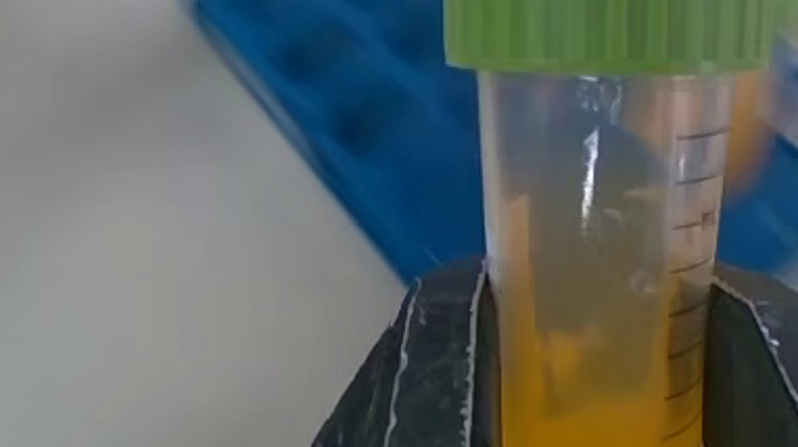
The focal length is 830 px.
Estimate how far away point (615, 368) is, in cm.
8.7
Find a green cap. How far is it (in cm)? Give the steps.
Pixel: (588, 5)
Opposite edges: (446, 7), (771, 7)
Apparent size = 771 - 446 = 325 px
Real size: about 3.2 cm
Depth = focal length * real size / apparent size = 830 * 3.2 / 325 = 8.2 cm
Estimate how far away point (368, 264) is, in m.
0.262
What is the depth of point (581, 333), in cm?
8.6
